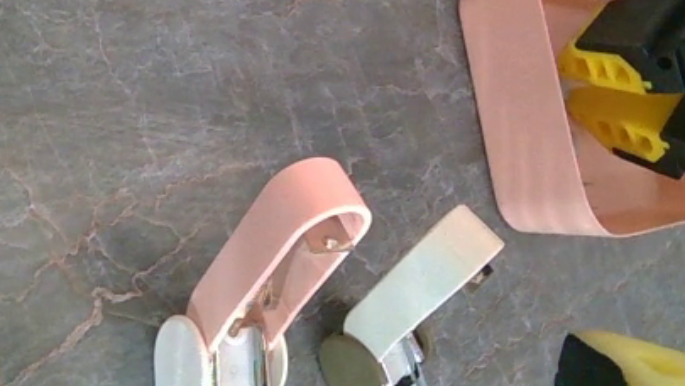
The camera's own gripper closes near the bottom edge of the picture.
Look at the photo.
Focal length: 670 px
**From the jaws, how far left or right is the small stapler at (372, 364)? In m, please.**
0.029 right

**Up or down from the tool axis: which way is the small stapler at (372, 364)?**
down

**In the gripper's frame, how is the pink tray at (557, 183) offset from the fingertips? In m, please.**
0.113 right, 0.065 down, 0.160 forward

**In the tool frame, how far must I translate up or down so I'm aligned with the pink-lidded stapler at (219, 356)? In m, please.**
0.057 down

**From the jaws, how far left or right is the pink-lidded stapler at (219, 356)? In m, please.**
0.014 left

